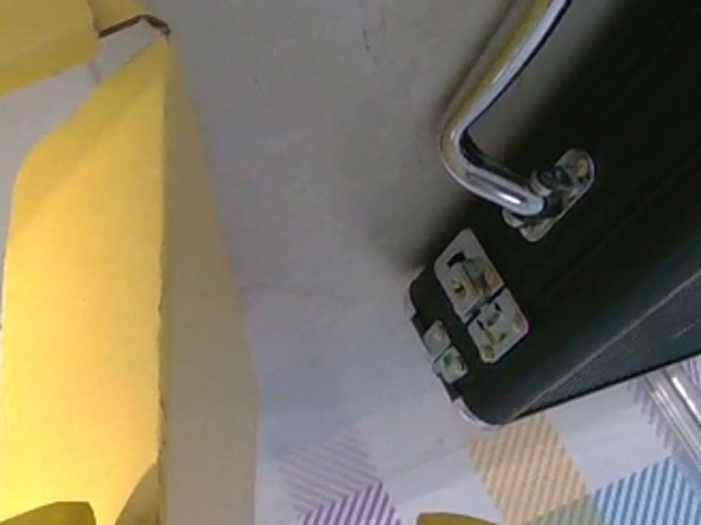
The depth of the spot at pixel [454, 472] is 83 cm.
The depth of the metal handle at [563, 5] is 20 cm.
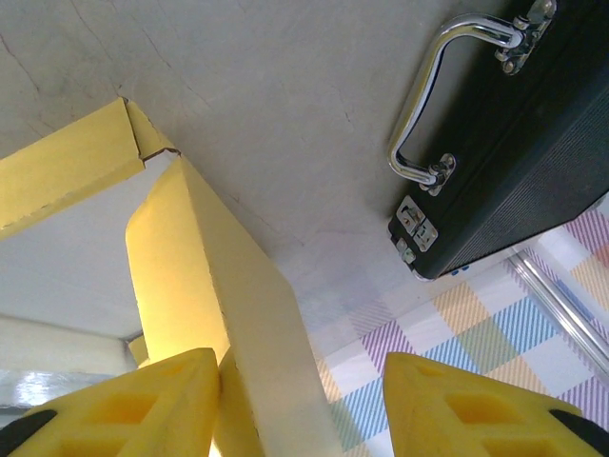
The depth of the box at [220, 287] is 12 cm.
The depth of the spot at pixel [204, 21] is 13 cm.
